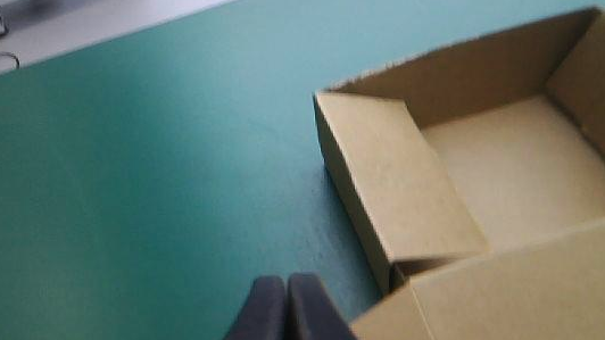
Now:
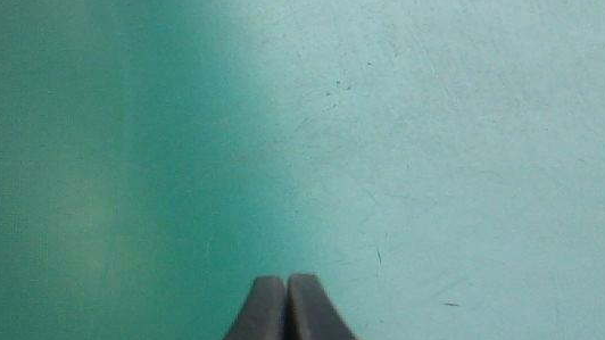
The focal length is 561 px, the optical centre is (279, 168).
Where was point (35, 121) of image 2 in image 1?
[33, 335]
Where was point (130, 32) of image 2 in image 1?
[113, 238]
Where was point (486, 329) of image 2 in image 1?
out of view
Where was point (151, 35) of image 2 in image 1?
[133, 241]
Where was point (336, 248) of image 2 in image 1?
out of view
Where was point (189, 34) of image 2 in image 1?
[166, 238]
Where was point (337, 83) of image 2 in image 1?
hidden
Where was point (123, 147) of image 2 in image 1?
out of view
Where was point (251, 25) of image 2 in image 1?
[220, 226]
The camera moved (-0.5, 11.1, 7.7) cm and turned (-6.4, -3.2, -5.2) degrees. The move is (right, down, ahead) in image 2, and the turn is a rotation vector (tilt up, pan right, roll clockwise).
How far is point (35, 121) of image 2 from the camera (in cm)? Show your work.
In image 1: (33, 335)
Lens distortion: small
With the camera's turn undone = (33, 335) rotated by (6.4, 3.2, 5.2) degrees = (64, 246)
Disparity in y = 246 − 121 = 125 px
Pixels from centre = 246 − 168 = 78 px
Depth = (focal length × move down − pixels from centre × move ahead) ÷ disparity = (561 × 11.1 − 78 × 7.7) ÷ 125 = (6227.1 − 600.6) ÷ 125 = 5626.5 ÷ 125 = 45.0 cm
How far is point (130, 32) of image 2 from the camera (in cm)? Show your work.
In image 1: (113, 238)
Lens distortion: small
With the camera's turn undone = (113, 238) rotated by (6.4, 3.2, 5.2) degrees = (145, 161)
Disparity in y = 161 − 32 = 129 px
Pixels from centre = 161 − 168 = -7 px
Depth = (focal length × move down − pixels from centre × move ahead) ÷ disparity = (561 × 11.1 − (-7) × 7.7) ÷ 129 = (6227.1 − (-53.9)) ÷ 129 = 6281 ÷ 129 = 48.7 cm
